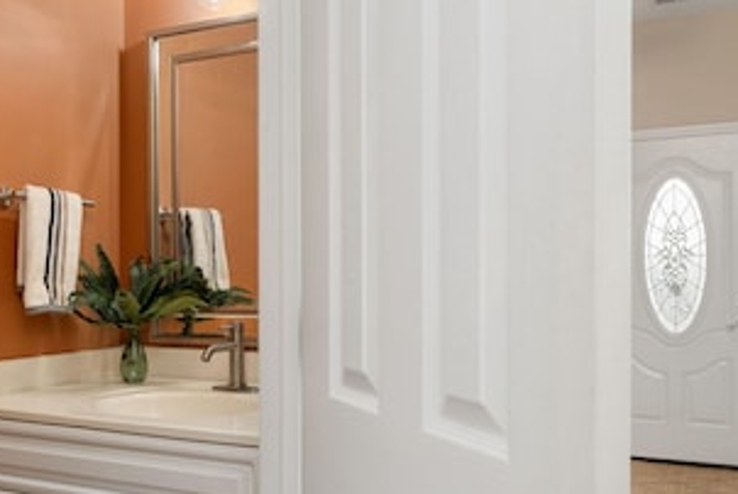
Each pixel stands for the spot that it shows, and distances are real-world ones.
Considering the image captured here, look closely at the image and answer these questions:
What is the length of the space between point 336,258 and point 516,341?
0.41 metres

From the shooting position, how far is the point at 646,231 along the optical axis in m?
4.70

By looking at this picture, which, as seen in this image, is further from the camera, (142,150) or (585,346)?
(142,150)

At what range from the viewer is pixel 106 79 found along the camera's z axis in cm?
238

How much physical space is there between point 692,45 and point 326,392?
4.32m

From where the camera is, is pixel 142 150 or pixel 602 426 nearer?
pixel 602 426

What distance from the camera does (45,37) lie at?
2.20 m

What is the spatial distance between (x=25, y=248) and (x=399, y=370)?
61.7 inches

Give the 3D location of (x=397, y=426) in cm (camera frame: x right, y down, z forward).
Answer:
(3, 20, 81)

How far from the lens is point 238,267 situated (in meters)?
2.19

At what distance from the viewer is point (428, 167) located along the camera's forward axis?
0.76 metres

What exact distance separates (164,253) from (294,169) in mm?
1176

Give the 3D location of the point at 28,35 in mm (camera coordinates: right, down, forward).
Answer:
(-936, -581, 2152)

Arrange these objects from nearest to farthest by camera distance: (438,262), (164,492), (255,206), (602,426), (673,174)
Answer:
(602,426), (438,262), (164,492), (255,206), (673,174)

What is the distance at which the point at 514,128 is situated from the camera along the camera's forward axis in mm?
631

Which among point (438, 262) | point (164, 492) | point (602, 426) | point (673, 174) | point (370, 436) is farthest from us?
point (673, 174)

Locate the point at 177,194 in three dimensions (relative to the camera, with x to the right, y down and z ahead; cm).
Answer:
(-58, -16, 231)

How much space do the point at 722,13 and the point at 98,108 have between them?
12.4ft

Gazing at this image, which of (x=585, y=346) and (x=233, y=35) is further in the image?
(x=233, y=35)

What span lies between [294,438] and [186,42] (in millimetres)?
1484

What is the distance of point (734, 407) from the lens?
4.31m

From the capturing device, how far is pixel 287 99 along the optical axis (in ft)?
4.09

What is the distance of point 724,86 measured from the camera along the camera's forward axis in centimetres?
440
